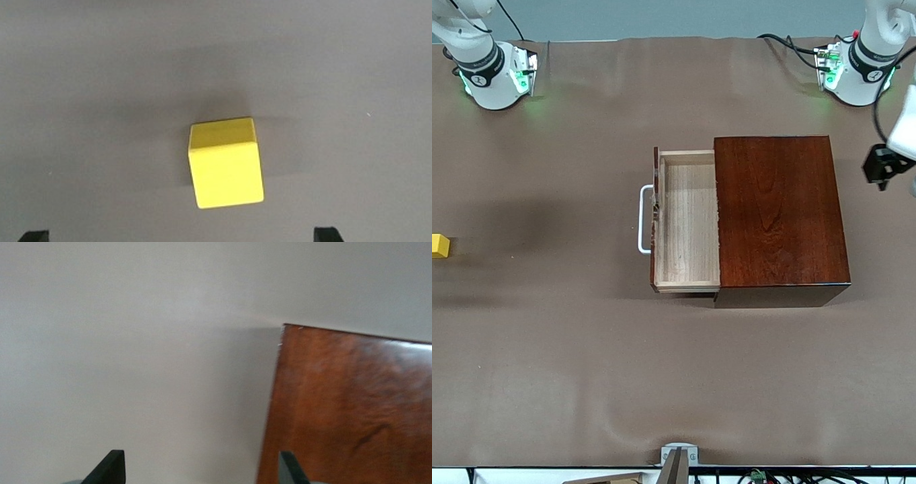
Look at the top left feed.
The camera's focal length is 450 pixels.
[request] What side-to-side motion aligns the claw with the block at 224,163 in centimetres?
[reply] Right by 2.1 cm.
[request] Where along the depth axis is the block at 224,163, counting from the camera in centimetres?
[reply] 31.9 cm.
